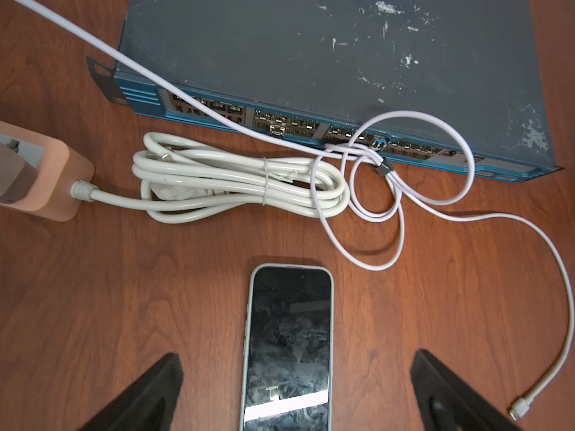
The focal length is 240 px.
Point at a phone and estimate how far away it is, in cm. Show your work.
Location: (288, 328)
Endpoints: (244, 346), (332, 349)
Size in the image = sqrt((332 - 244)^2 + (349 - 346)^2) = 88 px
Real size: about 7.4 cm
Depth = focal length * real size / size in the image = 240 * 7.4 / 88 = 20.2 cm
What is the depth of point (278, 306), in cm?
20.4
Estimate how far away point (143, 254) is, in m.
0.193
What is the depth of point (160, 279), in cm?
19.3
